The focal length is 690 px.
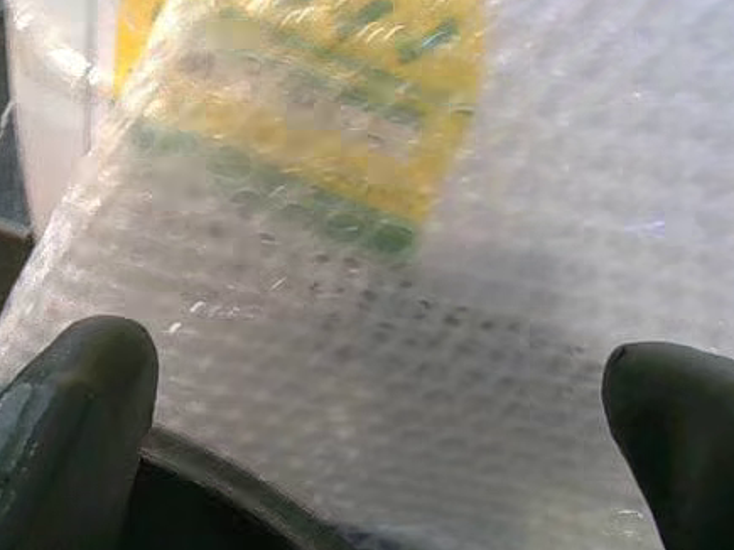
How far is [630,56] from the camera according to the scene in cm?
12.4

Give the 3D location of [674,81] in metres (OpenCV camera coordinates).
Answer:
(0.054, -0.034, 0.125)

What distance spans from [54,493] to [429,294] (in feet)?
0.337

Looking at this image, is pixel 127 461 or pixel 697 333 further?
pixel 697 333

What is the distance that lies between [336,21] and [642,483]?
9.0 centimetres

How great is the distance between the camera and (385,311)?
15.8 cm

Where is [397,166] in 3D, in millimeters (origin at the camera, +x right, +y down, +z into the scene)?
(6, -21, 136)

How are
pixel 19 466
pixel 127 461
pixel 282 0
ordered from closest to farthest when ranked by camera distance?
pixel 19 466 → pixel 127 461 → pixel 282 0

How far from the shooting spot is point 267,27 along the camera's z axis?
0.126m

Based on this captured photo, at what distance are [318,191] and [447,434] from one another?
0.250ft

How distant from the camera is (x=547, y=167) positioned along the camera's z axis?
0.442 feet

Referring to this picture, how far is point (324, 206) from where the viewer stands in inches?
5.57

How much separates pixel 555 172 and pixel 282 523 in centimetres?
9.7

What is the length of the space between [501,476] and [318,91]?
113 mm

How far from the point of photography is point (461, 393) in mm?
169

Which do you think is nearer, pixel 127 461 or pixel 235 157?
pixel 127 461

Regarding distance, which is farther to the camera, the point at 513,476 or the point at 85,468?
the point at 513,476

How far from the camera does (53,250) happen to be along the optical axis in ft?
0.525

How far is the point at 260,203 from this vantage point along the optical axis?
14.2cm

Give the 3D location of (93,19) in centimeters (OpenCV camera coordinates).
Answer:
(-6.0, -5.6, 14.7)

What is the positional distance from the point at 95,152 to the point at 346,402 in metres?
0.086

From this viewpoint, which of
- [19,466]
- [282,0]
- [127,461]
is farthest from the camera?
[282,0]

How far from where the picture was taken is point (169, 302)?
0.514 ft
